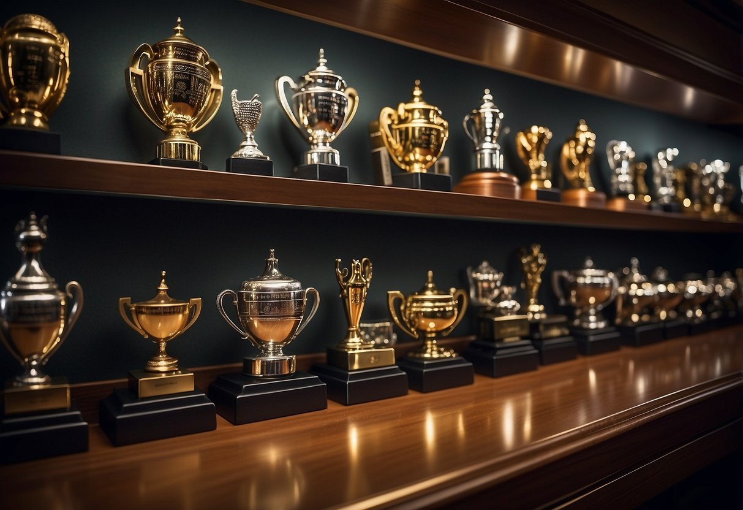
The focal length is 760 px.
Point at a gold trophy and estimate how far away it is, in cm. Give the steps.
Location: (175, 94)
Opposite edges: (178, 18), (185, 165)
Apparent size = √((185 − 178)² + (165 − 18)²) = 147 px
Actual size ≈ 23.4 cm
Depth = focal length × actual size / apparent size = 760 × 23.4 / 147 = 121.0 cm
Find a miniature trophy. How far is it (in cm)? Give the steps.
Location: (158, 377)
Opposite edges: (150, 440), (164, 272)
Apparent size = √((164 − 150)² + (440 − 272)²) = 169 px
Actual size ≈ 25.4 cm
Depth = focal length × actual size / apparent size = 760 × 25.4 / 169 = 114.2 cm
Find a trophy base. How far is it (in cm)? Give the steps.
Location: (267, 397)
Opposite edges: (212, 398), (326, 394)
Apparent size = √((326 − 212)² + (398 − 394)²) = 114 px
Actual size ≈ 18.4 cm
Depth = focal length × actual size / apparent size = 760 × 18.4 / 114 = 122.7 cm
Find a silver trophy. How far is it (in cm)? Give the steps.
Location: (247, 125)
Opposite edges: (236, 89), (250, 157)
Apparent size = √((250 − 236)² + (157 − 89)²) = 69 px
Actual size ≈ 11.7 cm
Depth = focal length × actual size / apparent size = 760 × 11.7 / 69 = 128.9 cm
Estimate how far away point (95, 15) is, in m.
1.244
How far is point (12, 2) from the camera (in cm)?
117.5
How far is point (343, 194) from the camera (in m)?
1.288
